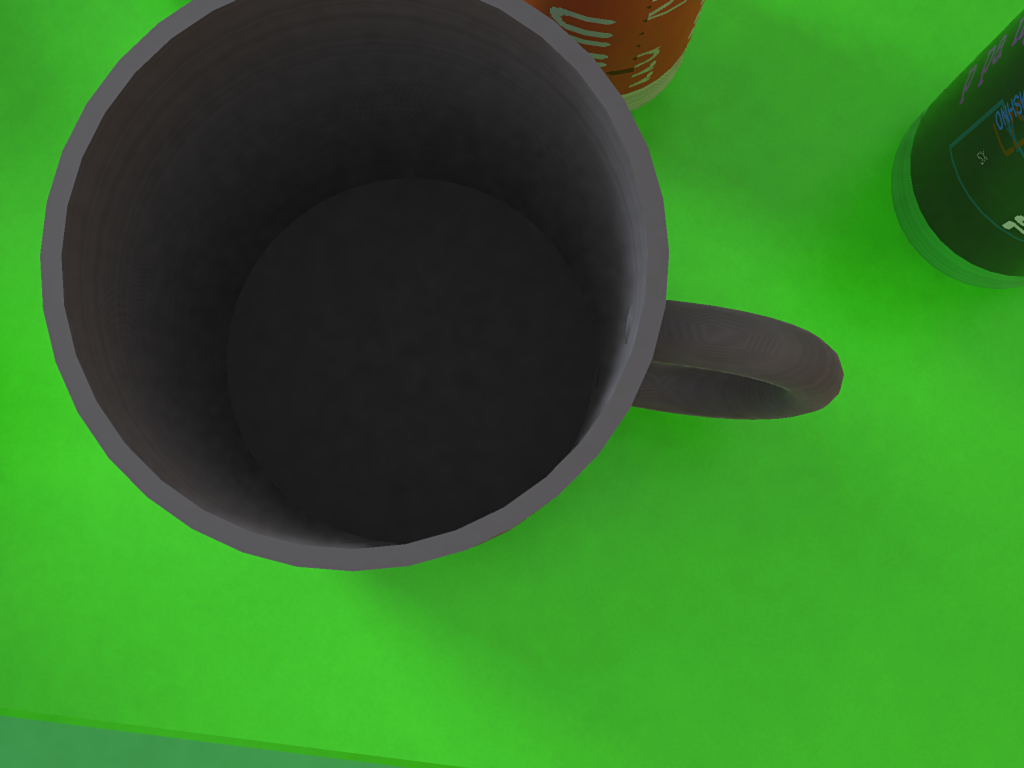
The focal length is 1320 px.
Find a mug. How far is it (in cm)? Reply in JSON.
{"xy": [377, 277], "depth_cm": 29.7}
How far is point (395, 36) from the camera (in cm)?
21.3
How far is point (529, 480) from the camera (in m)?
0.292
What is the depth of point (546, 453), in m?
0.292
